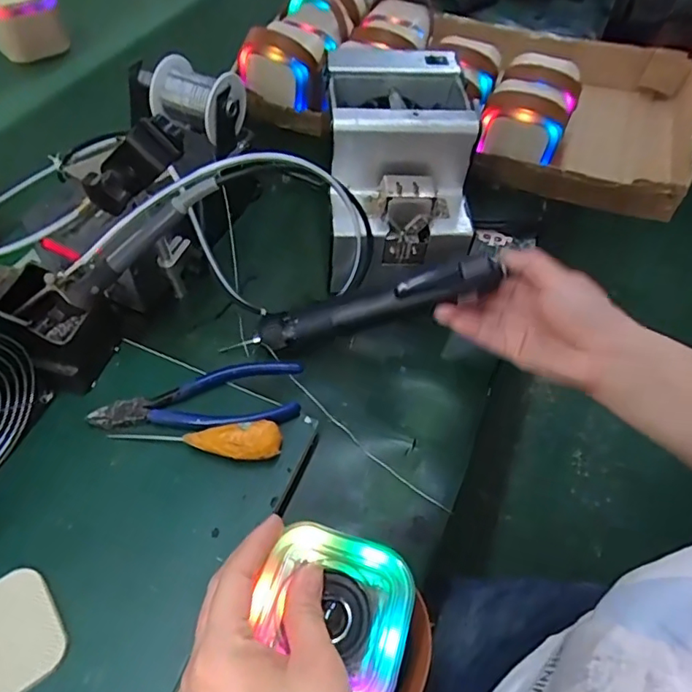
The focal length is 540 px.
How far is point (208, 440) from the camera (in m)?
0.38
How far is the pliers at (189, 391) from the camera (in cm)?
41.1
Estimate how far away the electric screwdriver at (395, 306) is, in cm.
43.9
